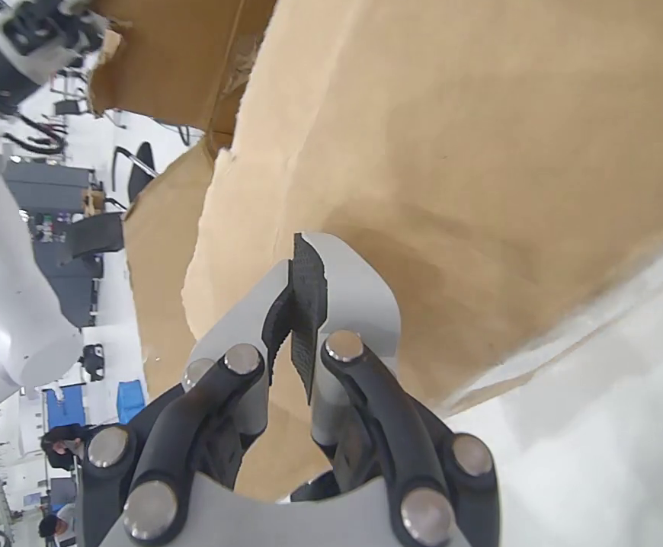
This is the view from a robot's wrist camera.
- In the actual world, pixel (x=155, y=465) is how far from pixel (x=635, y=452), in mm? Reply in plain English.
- The 3D distance between pixel (x=155, y=465) and pixel (x=635, y=452) comes to 277 millimeters.
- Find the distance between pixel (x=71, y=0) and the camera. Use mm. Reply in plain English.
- The z-distance from the camera to pixel (x=71, y=0) is 217 millimeters.
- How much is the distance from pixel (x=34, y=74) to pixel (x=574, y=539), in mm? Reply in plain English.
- Going straight from pixel (x=34, y=74) to pixel (x=574, y=539) covers 518 millimeters.
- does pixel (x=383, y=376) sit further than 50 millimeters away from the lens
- yes
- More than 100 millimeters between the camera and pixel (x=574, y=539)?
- yes
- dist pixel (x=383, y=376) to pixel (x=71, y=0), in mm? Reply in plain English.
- A straight line from pixel (x=383, y=376) to pixel (x=71, y=0) would be 310 millimeters long.
